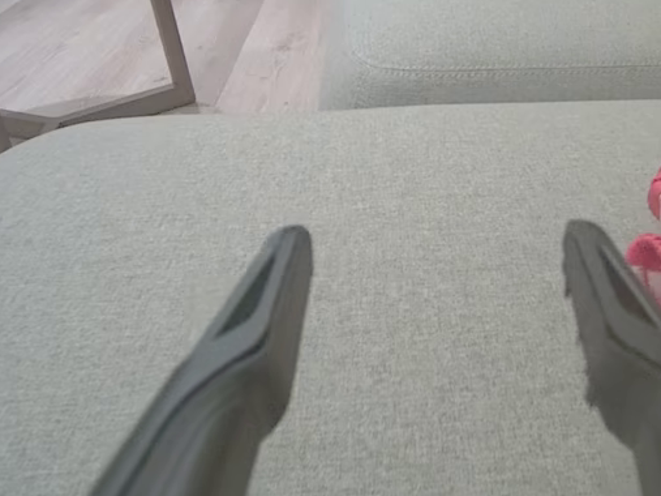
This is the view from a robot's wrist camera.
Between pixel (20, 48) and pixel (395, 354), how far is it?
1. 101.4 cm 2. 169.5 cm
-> 2
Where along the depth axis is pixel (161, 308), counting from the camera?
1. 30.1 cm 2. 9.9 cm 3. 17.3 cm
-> 1
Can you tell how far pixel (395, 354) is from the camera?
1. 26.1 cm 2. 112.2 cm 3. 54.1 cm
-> 1
